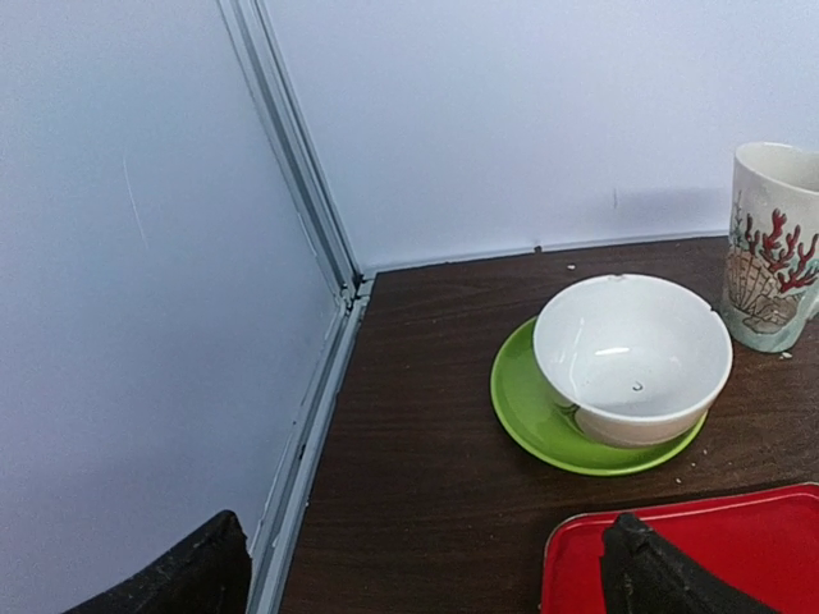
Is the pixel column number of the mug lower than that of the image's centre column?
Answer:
No
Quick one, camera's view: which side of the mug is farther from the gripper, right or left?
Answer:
Right
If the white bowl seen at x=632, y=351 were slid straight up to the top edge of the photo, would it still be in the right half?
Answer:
Yes
